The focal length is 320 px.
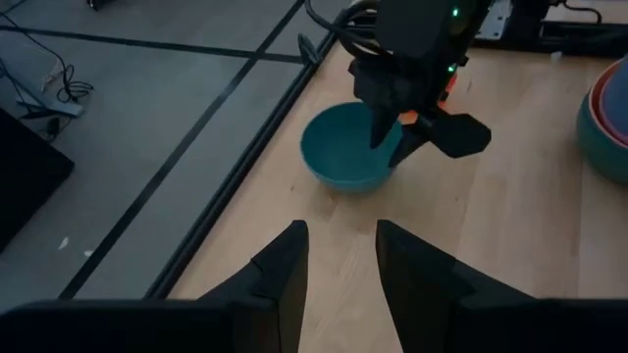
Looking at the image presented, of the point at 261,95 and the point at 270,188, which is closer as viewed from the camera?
the point at 270,188

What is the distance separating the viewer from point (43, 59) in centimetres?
269.0

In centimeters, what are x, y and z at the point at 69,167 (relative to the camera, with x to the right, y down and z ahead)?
(-147.1, -7.7, 186.8)

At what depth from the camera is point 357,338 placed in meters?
0.38

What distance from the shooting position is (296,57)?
6.983 feet

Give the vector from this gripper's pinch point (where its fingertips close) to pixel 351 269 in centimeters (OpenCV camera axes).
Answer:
(3.7, 10.0, 31.6)

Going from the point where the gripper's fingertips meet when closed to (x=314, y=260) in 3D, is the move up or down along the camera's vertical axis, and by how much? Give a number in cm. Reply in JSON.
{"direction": "down", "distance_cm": 9.3}

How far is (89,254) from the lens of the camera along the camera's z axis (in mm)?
1519

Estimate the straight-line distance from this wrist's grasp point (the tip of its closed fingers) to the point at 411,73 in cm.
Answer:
25.7

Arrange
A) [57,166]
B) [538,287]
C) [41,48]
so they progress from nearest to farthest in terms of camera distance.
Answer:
[538,287]
[57,166]
[41,48]

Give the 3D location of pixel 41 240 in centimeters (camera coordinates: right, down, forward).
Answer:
(-142.6, 31.5, 163.0)

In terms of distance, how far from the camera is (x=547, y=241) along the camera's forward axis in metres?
0.40

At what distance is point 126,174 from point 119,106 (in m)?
0.70

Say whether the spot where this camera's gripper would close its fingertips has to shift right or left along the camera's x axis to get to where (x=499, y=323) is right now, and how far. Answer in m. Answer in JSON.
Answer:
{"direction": "right", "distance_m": 0.017}

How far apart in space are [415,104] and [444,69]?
0.04 m

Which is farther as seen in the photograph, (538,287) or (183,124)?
(183,124)

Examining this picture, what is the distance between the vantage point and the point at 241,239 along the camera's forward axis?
1.593 feet

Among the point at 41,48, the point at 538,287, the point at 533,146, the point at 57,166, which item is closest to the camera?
the point at 538,287

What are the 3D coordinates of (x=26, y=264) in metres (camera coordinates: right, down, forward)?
(-1.437, 0.418, 1.560)

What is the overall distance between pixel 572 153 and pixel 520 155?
6.9 centimetres

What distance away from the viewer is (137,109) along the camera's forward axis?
213.5 centimetres

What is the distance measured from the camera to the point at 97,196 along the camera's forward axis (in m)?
1.74

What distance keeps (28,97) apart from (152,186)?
5.123 ft

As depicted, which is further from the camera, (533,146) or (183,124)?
(183,124)

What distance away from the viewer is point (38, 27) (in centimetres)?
328.0

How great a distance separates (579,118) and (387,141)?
10.47 inches

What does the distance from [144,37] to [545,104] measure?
3.10 meters
